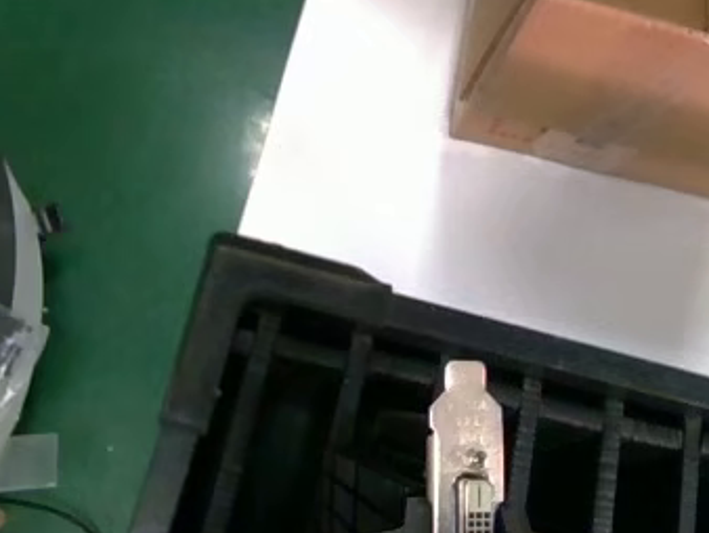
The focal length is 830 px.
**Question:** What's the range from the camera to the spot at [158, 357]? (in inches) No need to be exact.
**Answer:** About 46 in

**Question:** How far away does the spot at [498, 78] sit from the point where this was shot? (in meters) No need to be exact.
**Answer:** About 0.45 m

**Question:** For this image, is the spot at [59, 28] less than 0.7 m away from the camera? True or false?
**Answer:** False

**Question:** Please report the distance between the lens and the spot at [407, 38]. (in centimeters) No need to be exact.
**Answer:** About 55 cm

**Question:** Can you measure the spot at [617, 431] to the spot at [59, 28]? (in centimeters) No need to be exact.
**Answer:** About 116 cm

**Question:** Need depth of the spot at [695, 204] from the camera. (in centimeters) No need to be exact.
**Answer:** About 55 cm

